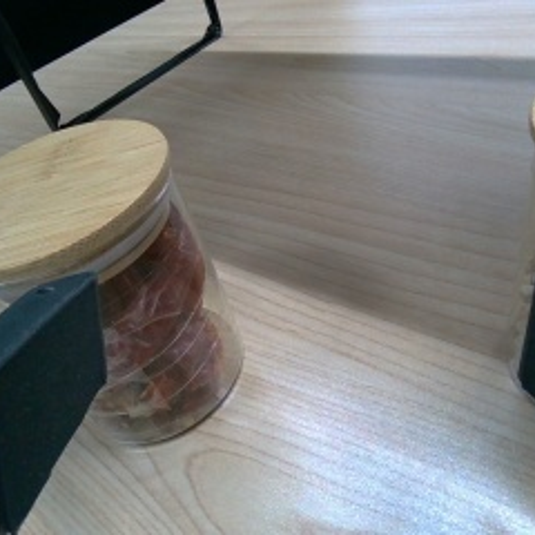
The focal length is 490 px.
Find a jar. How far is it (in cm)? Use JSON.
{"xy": [70, 206], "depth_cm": 11.8}
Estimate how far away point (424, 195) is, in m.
0.222
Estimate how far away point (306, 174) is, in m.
0.256
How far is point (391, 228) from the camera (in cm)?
21.1
